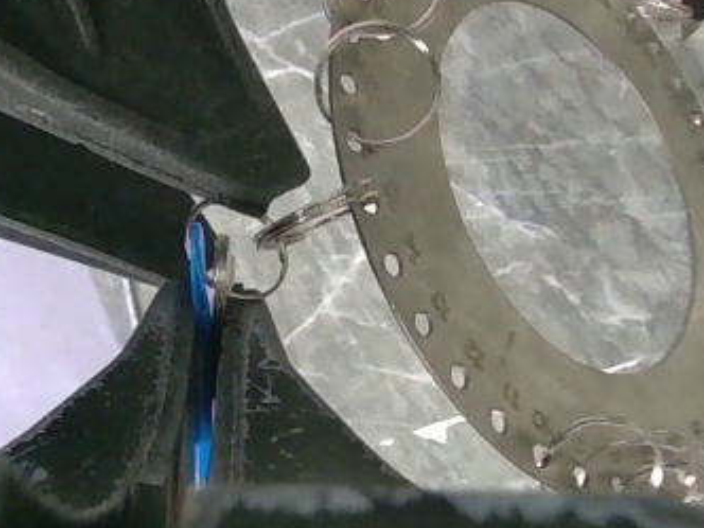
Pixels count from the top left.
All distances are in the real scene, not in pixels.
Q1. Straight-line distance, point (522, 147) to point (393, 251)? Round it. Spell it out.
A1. twenty-three centimetres

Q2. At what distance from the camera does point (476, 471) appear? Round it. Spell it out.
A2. forty-five centimetres

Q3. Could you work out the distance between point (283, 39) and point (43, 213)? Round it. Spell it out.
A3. thirty-three centimetres

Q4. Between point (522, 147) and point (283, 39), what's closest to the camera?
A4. point (522, 147)

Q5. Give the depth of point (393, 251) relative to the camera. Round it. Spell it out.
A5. seventeen centimetres

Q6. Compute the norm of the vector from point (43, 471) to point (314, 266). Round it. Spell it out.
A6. forty-three centimetres

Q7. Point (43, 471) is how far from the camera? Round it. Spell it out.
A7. seven centimetres

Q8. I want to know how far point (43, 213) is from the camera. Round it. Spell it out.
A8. sixteen centimetres

